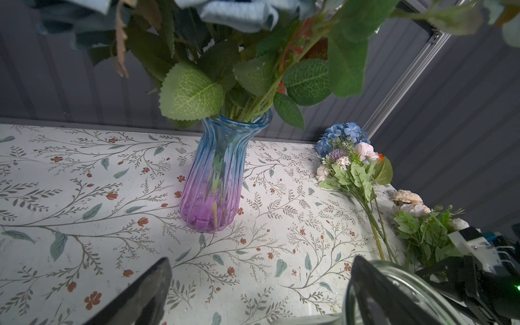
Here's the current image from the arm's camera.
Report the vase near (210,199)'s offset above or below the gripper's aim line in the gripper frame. 3.2 inches down
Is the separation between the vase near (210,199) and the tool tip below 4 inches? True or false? False
